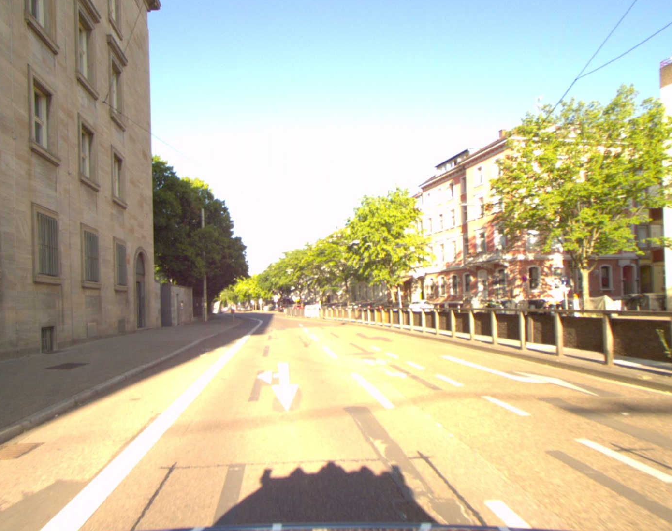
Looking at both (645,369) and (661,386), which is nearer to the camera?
(661,386)

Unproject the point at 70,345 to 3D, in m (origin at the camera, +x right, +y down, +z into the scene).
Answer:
(-9.32, 2.76, 14.12)

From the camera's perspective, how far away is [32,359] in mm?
11689

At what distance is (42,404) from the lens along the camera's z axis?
675 cm

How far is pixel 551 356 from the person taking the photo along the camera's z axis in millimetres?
10864

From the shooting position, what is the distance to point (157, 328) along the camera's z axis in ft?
81.7

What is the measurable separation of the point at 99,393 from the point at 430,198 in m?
52.5

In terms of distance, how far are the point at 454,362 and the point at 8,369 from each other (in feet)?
36.0

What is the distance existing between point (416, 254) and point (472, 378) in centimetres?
4274

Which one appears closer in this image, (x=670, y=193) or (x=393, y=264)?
(x=670, y=193)

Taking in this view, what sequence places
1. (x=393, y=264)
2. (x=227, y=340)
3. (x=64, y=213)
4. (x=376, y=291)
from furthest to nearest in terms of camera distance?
(x=376, y=291) > (x=393, y=264) > (x=227, y=340) > (x=64, y=213)

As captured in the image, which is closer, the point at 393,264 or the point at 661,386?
the point at 661,386

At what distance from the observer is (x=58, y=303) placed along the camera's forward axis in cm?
1361

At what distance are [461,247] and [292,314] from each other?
19.8m

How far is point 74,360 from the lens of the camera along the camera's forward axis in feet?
38.8

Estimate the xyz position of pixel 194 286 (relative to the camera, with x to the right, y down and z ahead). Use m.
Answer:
(-13.87, 2.00, 41.18)

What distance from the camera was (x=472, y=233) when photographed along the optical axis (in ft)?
156

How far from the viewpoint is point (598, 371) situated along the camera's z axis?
884 cm

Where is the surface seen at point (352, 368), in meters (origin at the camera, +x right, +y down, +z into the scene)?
(0.33, 2.45, 10.31)

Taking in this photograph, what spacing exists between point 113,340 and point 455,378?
15.0 meters

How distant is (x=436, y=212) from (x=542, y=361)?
151 ft

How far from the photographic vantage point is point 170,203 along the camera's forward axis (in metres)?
33.9

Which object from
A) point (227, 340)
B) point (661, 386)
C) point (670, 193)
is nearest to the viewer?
point (661, 386)
